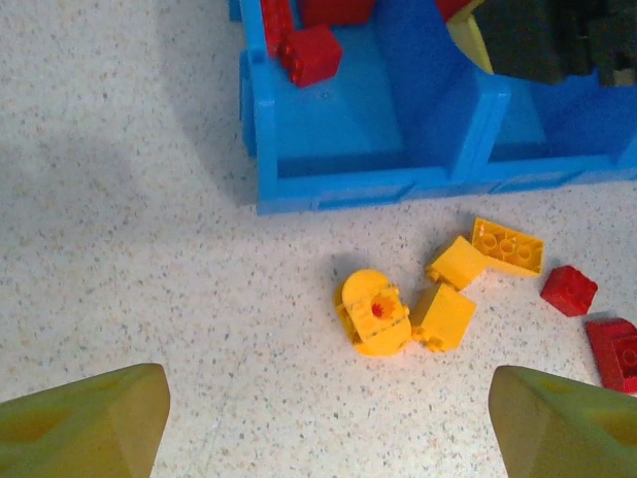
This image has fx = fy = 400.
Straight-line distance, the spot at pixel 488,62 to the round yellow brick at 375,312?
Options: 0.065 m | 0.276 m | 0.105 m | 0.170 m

0.170 m

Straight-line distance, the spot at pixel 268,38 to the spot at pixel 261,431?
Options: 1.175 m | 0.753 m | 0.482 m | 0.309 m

0.309 m

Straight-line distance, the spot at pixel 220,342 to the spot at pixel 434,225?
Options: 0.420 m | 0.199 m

0.199 m

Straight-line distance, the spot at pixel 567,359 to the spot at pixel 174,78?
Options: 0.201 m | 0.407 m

0.407 m

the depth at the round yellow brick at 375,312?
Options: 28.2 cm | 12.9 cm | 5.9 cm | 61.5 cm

28.2 cm

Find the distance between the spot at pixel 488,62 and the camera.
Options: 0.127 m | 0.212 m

0.212 m

